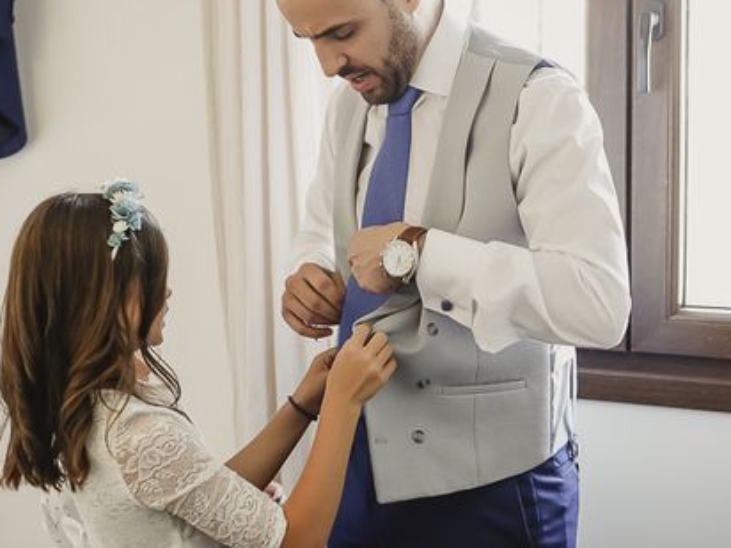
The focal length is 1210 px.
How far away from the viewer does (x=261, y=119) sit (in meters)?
2.14

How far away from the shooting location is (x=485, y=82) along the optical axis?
1508mm

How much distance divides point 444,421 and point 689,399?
2.06 feet

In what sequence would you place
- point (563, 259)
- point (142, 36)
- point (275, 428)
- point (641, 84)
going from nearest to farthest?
point (563, 259) → point (275, 428) → point (641, 84) → point (142, 36)

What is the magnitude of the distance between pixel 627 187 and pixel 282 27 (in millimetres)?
647

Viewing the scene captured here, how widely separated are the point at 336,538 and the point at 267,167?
0.72m

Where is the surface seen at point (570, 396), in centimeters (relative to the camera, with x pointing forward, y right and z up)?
(169, 28, -17)

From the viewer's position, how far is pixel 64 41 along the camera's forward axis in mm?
2459

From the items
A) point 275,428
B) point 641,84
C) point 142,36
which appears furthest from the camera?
point 142,36

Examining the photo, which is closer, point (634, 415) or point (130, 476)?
point (130, 476)

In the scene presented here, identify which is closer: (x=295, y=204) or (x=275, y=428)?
(x=275, y=428)

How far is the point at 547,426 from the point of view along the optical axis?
1582 millimetres

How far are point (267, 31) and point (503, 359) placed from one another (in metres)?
0.85

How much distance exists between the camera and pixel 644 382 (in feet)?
6.67

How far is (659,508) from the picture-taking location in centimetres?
205

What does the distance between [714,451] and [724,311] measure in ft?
0.76

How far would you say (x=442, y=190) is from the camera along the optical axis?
1.52 m

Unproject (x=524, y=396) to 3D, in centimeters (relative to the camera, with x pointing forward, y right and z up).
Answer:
(157, 20, -16)

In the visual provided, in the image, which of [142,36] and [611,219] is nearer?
[611,219]

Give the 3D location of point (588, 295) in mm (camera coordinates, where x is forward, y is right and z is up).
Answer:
(1407, 255, -24)

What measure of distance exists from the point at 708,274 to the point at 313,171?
0.69m

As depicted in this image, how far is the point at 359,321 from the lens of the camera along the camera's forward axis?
1558 mm

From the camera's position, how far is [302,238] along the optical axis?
1848 millimetres
